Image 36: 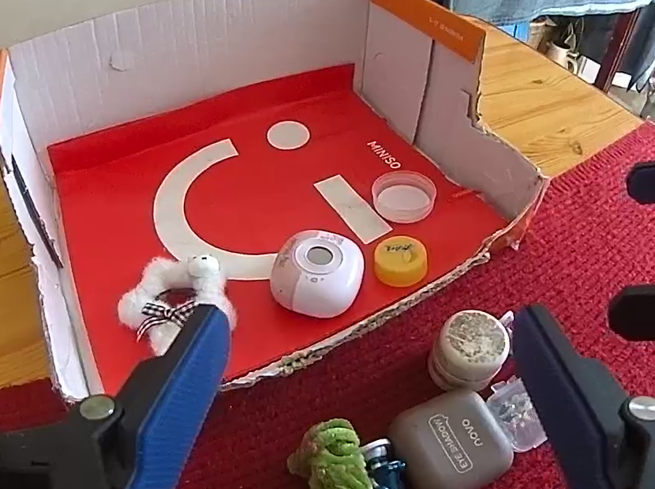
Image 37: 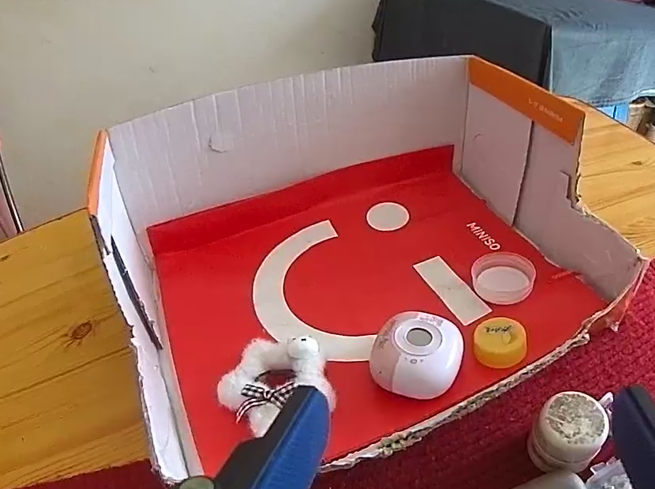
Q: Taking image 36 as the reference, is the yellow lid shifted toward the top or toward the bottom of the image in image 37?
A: toward the bottom
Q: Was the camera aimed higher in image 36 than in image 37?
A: no
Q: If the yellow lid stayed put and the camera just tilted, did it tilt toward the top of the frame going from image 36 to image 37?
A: yes
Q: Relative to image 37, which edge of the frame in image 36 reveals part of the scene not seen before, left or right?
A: right
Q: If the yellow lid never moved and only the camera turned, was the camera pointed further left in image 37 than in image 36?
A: yes
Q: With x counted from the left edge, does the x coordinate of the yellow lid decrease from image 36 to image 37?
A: no
